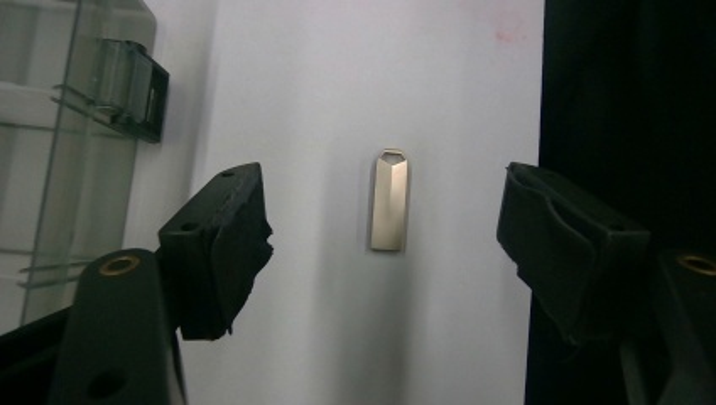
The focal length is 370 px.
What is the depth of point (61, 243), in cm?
9.8
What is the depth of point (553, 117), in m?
0.152
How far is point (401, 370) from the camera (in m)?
0.135
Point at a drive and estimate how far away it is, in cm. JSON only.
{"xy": [389, 199], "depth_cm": 14.0}
